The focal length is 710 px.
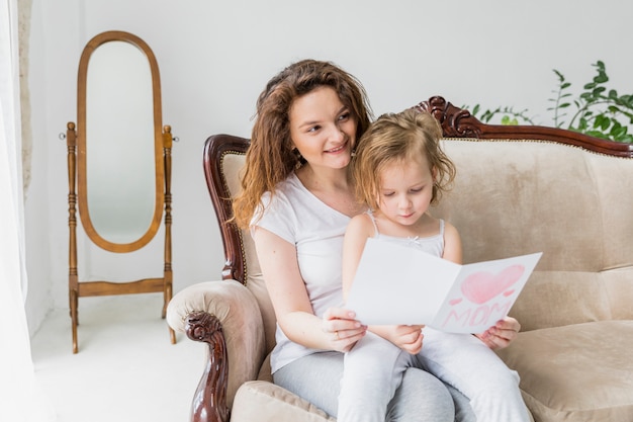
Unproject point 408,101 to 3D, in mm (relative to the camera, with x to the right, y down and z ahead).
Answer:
(503, -600, 3877)

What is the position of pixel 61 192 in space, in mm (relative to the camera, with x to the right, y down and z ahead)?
(-1337, -95, 3693)

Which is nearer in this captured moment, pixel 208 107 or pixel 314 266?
pixel 314 266

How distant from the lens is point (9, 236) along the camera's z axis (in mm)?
1918

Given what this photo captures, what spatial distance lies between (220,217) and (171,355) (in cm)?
138

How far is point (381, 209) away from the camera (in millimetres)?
1599

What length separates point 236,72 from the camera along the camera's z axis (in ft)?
12.3

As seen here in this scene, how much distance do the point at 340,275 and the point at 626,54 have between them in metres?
3.09

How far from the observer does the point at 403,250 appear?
3.95 ft

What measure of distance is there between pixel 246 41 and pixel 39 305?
1.70 meters

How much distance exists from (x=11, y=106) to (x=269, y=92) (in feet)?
2.79

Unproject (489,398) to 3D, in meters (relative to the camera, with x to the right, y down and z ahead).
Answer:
(0.33, 0.35, 1.33)

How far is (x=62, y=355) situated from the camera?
303cm

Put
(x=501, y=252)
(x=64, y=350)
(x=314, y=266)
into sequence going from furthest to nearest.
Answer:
(x=64, y=350), (x=501, y=252), (x=314, y=266)

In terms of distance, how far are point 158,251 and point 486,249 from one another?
2284mm

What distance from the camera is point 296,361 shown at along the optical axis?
1.55 m

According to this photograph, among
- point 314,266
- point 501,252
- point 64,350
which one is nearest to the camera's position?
point 314,266

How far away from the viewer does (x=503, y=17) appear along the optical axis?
3879 mm

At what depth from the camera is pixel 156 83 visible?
11.1 ft

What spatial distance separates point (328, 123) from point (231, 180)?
0.44 m

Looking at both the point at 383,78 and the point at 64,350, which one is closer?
the point at 64,350

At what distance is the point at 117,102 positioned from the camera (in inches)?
131

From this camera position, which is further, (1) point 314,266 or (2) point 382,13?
(2) point 382,13
